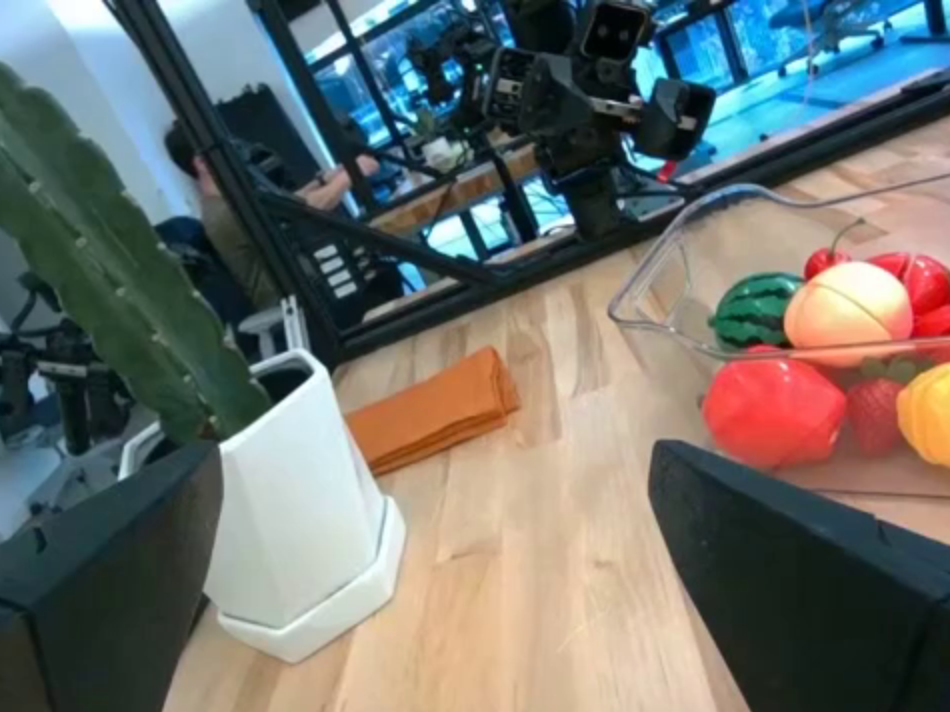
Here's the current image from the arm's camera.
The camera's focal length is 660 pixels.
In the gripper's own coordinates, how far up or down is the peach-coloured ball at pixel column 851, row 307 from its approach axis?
Down by 1.1 in
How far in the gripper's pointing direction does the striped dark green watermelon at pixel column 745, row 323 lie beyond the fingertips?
10.3 in
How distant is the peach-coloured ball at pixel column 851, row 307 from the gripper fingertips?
11.2 in
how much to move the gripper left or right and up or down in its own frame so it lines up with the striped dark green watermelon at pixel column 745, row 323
Right by 7.5 in; down by 2.2 in
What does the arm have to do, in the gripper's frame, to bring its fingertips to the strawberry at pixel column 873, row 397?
Right by 7.7 in; down by 2.3 in; forward by 6.3 in
